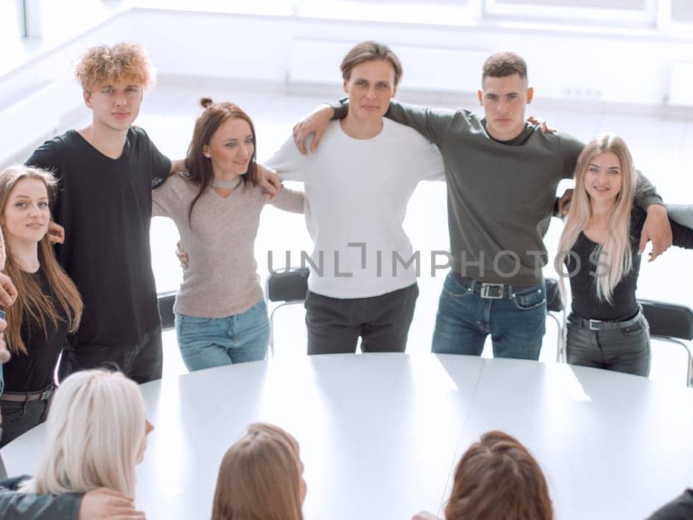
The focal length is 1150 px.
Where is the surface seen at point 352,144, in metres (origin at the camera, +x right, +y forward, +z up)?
(0.02, 4.10, 0.41)

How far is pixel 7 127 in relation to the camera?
7934 mm

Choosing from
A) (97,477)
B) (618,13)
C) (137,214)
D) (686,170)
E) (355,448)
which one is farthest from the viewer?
(618,13)

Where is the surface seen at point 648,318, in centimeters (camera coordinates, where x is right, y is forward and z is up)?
(121, 455, -23)

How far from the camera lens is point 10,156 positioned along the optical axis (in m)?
8.10

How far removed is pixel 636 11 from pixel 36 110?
501cm

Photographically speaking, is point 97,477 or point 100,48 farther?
point 100,48

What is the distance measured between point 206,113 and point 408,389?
1.16 meters

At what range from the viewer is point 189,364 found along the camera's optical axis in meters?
4.13

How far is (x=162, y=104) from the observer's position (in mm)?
9924

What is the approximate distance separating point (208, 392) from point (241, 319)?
0.47 m

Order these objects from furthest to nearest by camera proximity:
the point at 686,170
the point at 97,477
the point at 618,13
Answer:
the point at 618,13 → the point at 686,170 → the point at 97,477

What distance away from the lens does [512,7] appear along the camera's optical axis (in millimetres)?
9934

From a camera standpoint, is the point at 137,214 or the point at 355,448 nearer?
the point at 355,448

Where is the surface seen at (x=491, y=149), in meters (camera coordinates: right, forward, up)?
(0.51, 4.04, 0.39)

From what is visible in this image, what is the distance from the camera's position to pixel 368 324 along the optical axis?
423 centimetres

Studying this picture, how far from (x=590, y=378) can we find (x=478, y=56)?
6.34 metres

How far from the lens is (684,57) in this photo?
935 centimetres

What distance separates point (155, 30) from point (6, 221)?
7.19 meters

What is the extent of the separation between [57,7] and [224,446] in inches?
264

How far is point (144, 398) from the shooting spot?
11.9ft

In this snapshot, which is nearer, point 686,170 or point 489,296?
point 489,296

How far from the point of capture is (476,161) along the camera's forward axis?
13.3 ft
